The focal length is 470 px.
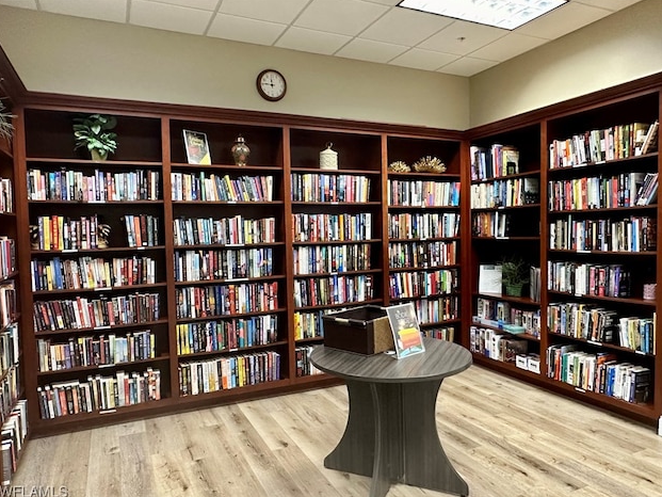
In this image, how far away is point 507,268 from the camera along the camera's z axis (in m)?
4.30

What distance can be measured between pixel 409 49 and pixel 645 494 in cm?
349

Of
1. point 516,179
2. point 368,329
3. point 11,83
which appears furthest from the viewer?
point 516,179

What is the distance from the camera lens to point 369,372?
2.05m

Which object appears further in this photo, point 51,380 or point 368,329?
point 51,380

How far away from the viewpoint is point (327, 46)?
3.90 meters

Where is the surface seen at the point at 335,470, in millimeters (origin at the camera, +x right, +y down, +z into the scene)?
(24, 1262, 2649)

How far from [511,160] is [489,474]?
2.77 meters

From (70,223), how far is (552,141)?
3.74m

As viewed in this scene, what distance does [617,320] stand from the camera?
11.3 ft

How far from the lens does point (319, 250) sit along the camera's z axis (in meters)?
4.09

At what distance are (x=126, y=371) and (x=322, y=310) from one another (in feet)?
5.42

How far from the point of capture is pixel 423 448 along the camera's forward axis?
2376 mm

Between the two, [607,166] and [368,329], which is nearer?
[368,329]

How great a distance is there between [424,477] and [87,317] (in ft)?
8.18

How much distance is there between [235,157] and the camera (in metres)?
3.76

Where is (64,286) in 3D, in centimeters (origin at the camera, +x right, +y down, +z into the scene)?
(-186, 26, 325)

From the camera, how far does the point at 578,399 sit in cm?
366

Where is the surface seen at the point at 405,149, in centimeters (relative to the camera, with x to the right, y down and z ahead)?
(75, -99, 471)

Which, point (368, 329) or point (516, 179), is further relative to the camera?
point (516, 179)

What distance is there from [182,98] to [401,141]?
2.12m

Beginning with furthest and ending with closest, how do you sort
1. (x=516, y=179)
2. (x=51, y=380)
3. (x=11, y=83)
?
(x=516, y=179), (x=51, y=380), (x=11, y=83)

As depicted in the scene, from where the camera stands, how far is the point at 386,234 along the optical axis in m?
4.29
